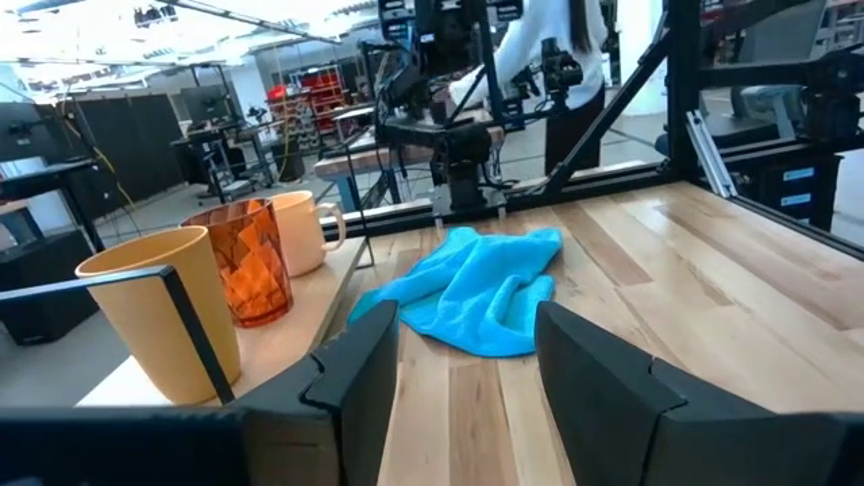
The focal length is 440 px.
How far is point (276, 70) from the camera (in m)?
4.531
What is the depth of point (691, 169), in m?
0.724
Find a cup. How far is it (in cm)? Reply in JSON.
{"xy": [238, 222], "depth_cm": 40.6}
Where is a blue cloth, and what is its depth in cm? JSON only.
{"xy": [469, 294], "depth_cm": 47.9}
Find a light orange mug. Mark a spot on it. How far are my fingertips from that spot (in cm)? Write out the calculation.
Where the fingertips would meet: pixel (475, 323), depth ≈ 11.0 cm
Light orange mug: pixel (304, 247), depth ≈ 53.9 cm
Forward = object depth - fingertip depth = 53.9 - 11.0 = 42.9 cm
Right of the fingertips ≈ -17.1 cm
Down from the fingertips ≈ -1.8 cm
Total distance = √(forward² + right² + down²) = √(42.9² + (-17.1)² + (-1.8)²) = 46.2 cm
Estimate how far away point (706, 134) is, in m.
0.679
